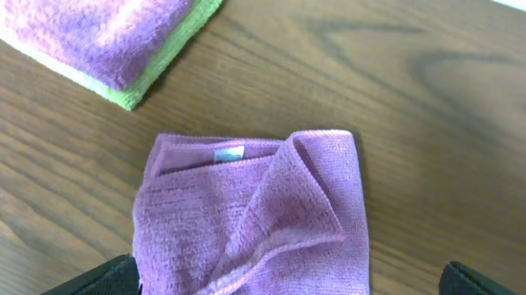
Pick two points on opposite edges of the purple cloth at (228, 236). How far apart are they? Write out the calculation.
Physical span: about 14.6 cm
Endpoints: (134, 236), (367, 236)
Span in pixels = 367 - 134 = 233 px
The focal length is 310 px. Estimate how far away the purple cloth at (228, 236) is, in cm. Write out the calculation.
Depth = focal length * physical span / span in pixels = 310 * 14.6 / 233 = 19.4 cm
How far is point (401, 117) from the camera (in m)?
0.252
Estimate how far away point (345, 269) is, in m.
0.192
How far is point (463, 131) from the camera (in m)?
0.251
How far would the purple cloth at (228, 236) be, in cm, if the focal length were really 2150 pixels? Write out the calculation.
Depth = focal length * physical span / span in pixels = 2150 * 14.6 / 233 = 134.7 cm
